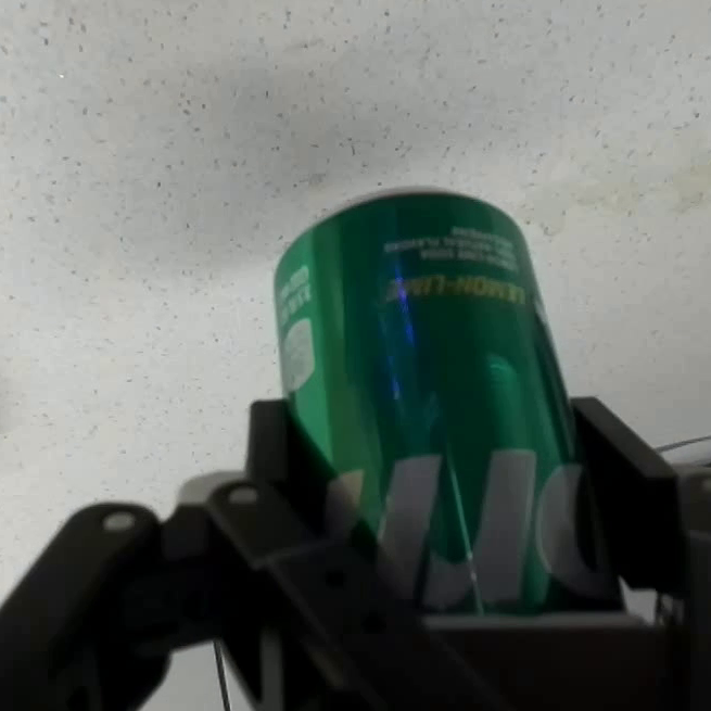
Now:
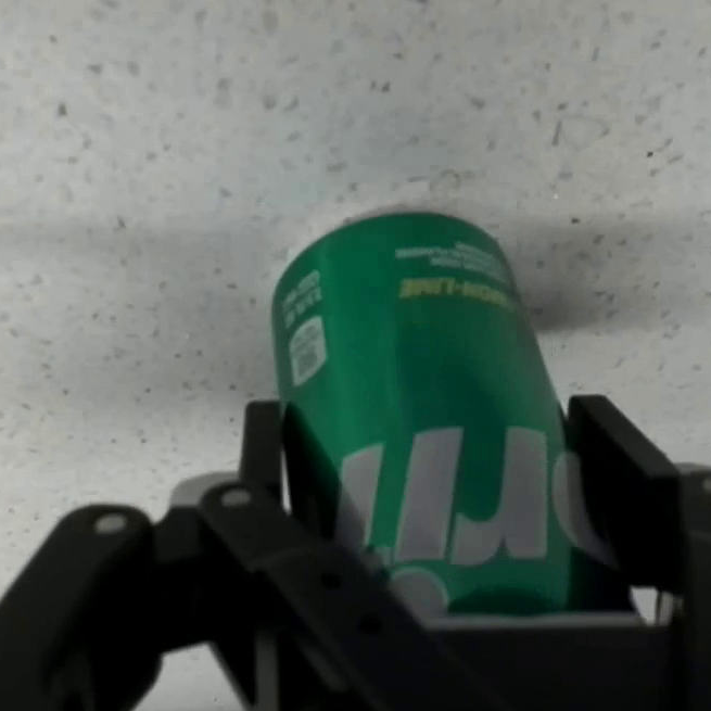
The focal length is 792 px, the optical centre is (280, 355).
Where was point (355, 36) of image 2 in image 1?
[259, 133]
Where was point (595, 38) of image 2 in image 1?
[350, 112]
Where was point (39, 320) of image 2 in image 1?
[159, 279]
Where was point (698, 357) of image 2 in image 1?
hidden
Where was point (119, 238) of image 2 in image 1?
[187, 232]
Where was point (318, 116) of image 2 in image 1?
[254, 165]
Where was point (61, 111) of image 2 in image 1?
[158, 185]
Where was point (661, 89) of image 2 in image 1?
[387, 123]
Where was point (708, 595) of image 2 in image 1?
on the gripper
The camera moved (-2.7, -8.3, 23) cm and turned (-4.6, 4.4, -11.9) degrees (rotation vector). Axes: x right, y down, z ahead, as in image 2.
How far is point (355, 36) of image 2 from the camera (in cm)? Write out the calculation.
Match in image 1: (259, 133)
Lens distortion: small
Corrected for the turn = (259, 133) rotated by (4.6, -4.4, 11.9) degrees = (251, 56)
Disparity in x = 251 − 355 = -104 px
Pixels from centre = 251 − 280 = -29 px
Depth = (focal length × move right − pixels from centre × move ahead) ÷ disparity = (792 × (-2.7) − (-29) × 23) ÷ (-104) = (-2138.4 − (-667)) ÷ (-104) = -1471.4 ÷ (-104) = 14.1 cm
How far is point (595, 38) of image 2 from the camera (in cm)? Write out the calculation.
Match in image 1: (350, 112)
Lens distortion: small
Corrected for the turn = (350, 112) rotated by (4.6, -4.4, 11.9) degrees = (347, 57)
Disparity in x = 347 − 595 = -248 px
Pixels from centre = 347 − 280 = 67 px
Depth = (focal length × move right − pixels from centre × move ahead) ÷ disparity = (792 × (-2.7) − 67 × 23) ÷ (-248) = (-2138.4 − 1541) ÷ (-248) = -3679.4 ÷ (-248) = 14.8 cm
